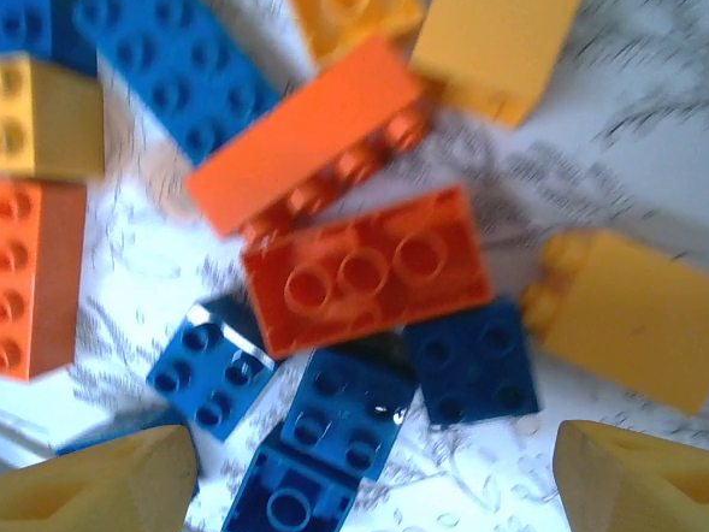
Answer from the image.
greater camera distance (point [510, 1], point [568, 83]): Point [568, 83].
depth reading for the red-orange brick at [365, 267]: 5.1 in.
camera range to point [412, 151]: 5.6 in.
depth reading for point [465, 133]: 5.5 in.
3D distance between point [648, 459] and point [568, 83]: 4.1 in.
